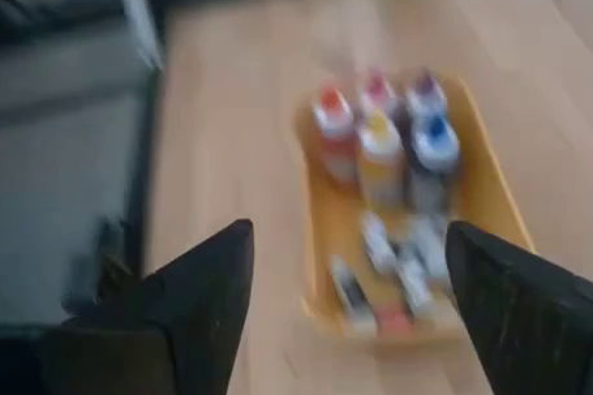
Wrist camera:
In which direction and by how much should the end effector translate sideways to align with the bottle at (382, 168)? right by 4.1 centimetres
What's the distance to the bottle at (382, 168) from the camera position? 30.8 centimetres
Distance the end effector must still advance to come level with the yellow tray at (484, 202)? 18.6 centimetres
Test item: indicate whether the yellow tray is located left or right of the gripper. right
